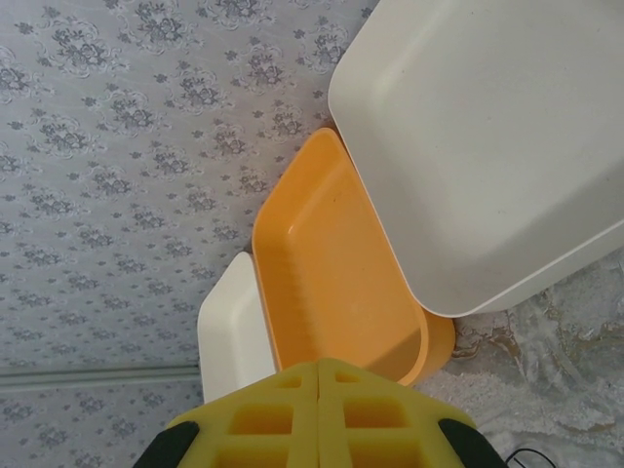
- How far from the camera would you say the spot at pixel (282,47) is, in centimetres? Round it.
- That's 46 cm.
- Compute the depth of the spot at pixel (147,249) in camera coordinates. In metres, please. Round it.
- It's about 0.64 m away.
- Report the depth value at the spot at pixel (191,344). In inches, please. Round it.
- It's about 36 in away.
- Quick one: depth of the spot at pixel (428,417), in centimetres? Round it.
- I'd estimate 6 cm.
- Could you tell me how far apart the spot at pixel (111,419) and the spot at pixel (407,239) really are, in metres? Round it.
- About 0.80 m, straight-line.
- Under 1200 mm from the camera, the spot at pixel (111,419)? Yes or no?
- yes
